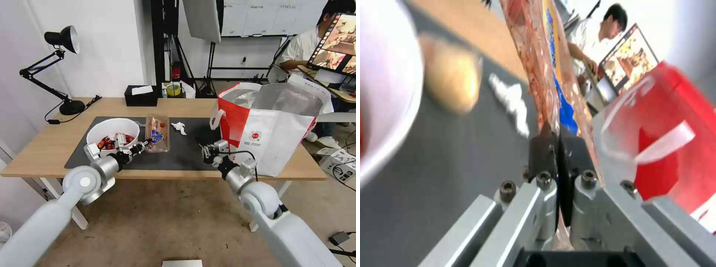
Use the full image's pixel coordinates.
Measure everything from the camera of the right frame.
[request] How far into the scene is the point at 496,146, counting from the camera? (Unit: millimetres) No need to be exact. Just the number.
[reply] 309
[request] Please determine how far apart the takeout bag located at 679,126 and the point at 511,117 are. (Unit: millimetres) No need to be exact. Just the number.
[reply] 300
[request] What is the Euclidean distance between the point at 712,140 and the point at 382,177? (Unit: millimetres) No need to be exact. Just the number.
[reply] 430
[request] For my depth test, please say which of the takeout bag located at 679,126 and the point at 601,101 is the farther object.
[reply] point at 601,101
